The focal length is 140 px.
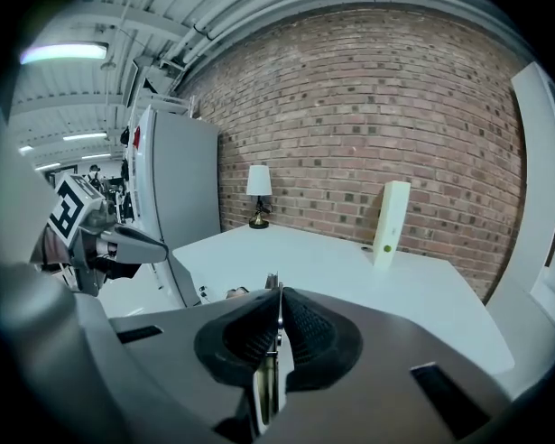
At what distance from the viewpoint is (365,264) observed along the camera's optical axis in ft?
1.555

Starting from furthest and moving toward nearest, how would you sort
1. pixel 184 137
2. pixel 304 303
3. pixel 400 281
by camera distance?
pixel 184 137, pixel 400 281, pixel 304 303

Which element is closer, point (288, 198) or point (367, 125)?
point (367, 125)

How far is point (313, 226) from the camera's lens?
0.791 metres

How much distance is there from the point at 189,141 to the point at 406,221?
55.15 inches

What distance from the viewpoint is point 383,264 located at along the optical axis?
41.8 centimetres

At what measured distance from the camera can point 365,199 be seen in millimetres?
612

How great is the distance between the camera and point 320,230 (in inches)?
30.44

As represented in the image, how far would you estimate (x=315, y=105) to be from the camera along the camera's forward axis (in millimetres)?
610

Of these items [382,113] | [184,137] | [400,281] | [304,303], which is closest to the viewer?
[304,303]

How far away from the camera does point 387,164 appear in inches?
20.29

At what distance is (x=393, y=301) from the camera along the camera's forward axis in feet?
0.951

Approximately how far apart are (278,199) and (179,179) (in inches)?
27.23

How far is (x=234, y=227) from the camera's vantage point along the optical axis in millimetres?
1175

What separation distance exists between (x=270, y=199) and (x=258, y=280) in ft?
1.955

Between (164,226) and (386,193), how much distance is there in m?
1.232

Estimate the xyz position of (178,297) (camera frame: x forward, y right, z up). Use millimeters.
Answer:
(864, -790, -598)

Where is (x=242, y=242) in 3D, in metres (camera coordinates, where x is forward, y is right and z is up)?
(0.666, -0.176, -0.102)

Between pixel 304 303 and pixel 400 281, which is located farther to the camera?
pixel 400 281

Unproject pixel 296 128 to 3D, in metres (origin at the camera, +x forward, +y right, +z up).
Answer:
(0.704, 0.109, 0.552)

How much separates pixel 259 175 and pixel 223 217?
0.660m

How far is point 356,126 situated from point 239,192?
894 mm

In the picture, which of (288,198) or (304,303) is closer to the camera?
(304,303)
